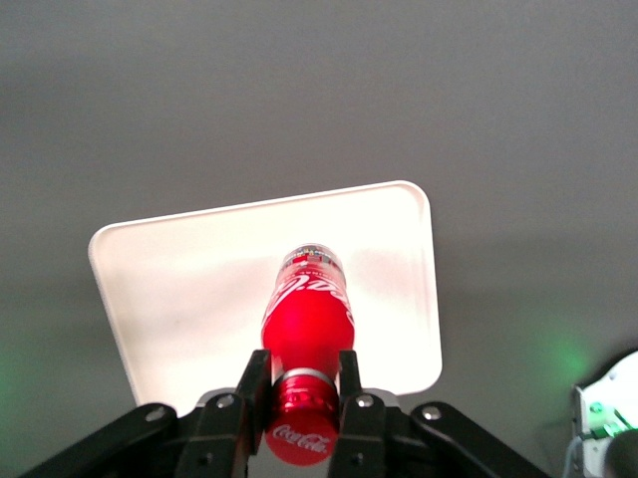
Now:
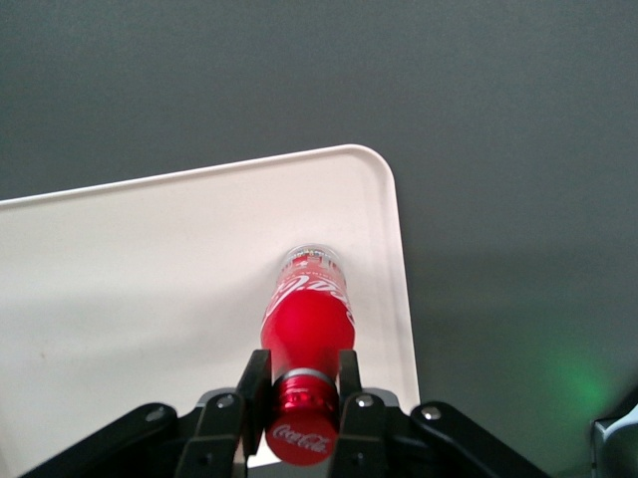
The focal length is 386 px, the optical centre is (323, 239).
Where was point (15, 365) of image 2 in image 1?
[154, 332]
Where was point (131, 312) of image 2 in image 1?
[235, 296]
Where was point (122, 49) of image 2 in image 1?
[239, 115]
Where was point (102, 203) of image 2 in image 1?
[219, 220]
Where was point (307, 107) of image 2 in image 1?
[366, 153]
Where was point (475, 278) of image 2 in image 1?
[484, 275]
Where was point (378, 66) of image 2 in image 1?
[417, 124]
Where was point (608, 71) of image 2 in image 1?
[588, 125]
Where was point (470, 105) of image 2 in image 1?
[483, 150]
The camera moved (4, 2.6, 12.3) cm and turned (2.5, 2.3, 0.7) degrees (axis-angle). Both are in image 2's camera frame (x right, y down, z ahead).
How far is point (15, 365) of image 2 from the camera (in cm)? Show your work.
Same point in image 1: (154, 332)
Lens distortion: small
Without the rotation = (154, 332) rotated by (-2.5, -2.3, -0.7) degrees = (134, 354)
Disparity in x = 134 - 15 = 119 px
Pixels from centre = 134 - 323 = -189 px
Depth = (focal length * move right - pixels from centre * move ahead) / disparity = (386 * 4 - (-189) * 12.3) / 119 = (1544 - (-2324.7)) / 119 = 3868.7 / 119 = 32.5 cm
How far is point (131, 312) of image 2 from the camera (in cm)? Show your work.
Same point in image 1: (235, 296)
Lens distortion: small
Without the rotation = (235, 296) rotated by (-2.5, -2.3, -0.7) degrees = (219, 315)
Disparity in x = 219 - 131 = 88 px
Pixels from centre = 219 - 323 = -104 px
Depth = (focal length * move right - pixels from centre * move ahead) / disparity = (386 * 4 - (-104) * 12.3) / 88 = (1544 - (-1279.2)) / 88 = 2823.2 / 88 = 32.1 cm
